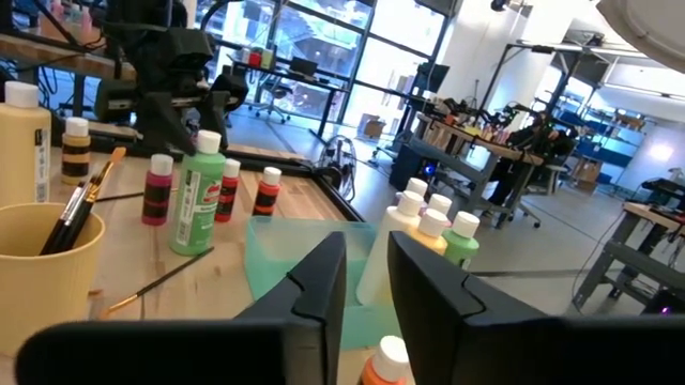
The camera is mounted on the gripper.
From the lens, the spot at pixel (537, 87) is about 463 centimeters away.
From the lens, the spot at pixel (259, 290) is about 41 centimeters away.
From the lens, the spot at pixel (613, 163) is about 517 centimeters away.
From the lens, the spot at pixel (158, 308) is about 36 centimeters away.
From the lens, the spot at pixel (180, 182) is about 42 centimeters away.
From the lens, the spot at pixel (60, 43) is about 140 centimeters away.
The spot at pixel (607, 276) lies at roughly 272 centimeters from the camera.
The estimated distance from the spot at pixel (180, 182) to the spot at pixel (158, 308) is 15 centimeters.
